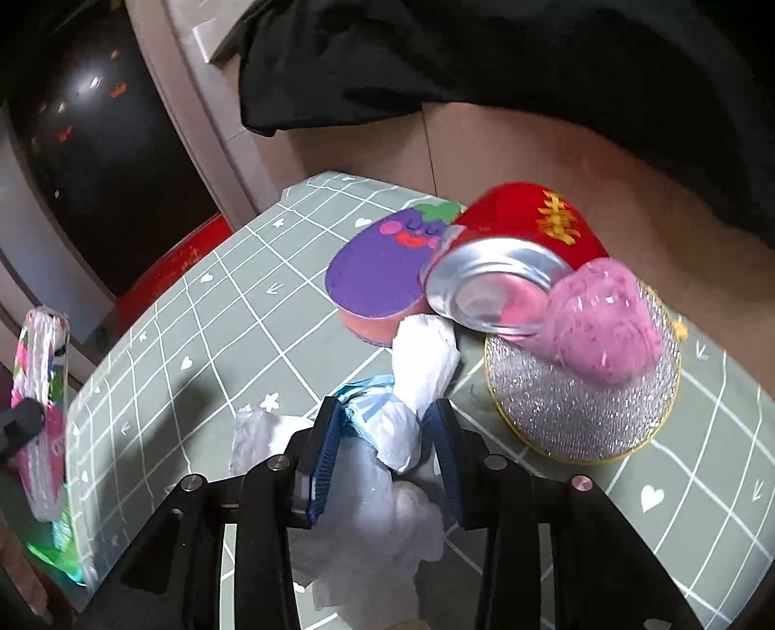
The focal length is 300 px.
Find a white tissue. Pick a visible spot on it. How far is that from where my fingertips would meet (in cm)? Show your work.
Where the fingertips would meet: at (387, 410), depth ≈ 12.9 cm
White tissue: at (426, 355), depth ≈ 13.3 cm
Ahead = object depth − fingertip depth = 13.3 − 12.9 = 0.4 cm
Right of the fingertips ≈ 1.7 cm
Down from the fingertips ≈ -2.4 cm
Total distance = √(ahead² + right² + down²) = √(0.4² + 1.7² + (-2.4)²) = 3.0 cm
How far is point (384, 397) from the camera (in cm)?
11.7
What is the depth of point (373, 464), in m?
0.107
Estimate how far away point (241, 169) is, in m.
0.540
